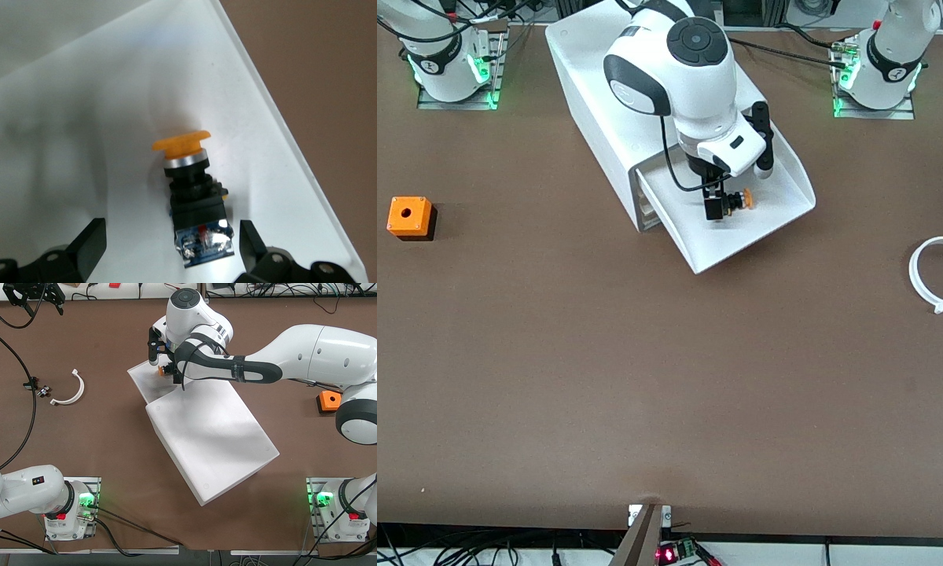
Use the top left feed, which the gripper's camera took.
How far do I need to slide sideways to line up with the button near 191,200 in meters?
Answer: Right 0.012 m.
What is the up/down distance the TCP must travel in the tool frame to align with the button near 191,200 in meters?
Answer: Up 0.025 m.
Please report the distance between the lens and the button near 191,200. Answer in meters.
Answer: About 0.145 m.
